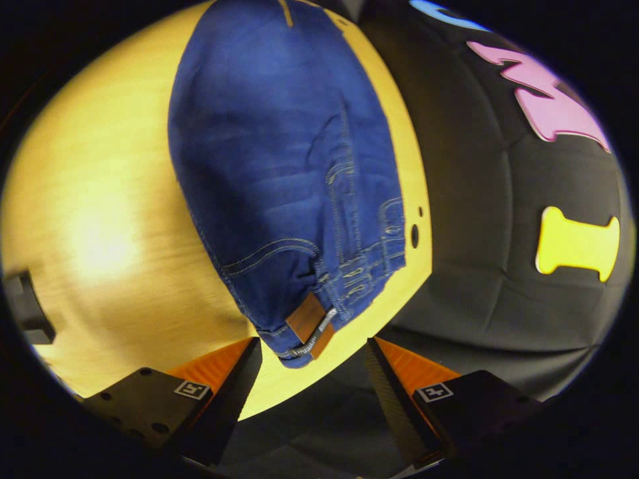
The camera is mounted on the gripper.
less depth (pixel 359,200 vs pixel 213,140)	pixel 213,140
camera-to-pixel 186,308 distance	4.7 inches
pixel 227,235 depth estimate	5.4 inches
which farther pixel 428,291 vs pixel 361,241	pixel 428,291
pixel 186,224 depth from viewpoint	4.8 inches
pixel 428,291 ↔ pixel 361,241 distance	21.0 inches
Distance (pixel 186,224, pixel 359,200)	7.7 inches
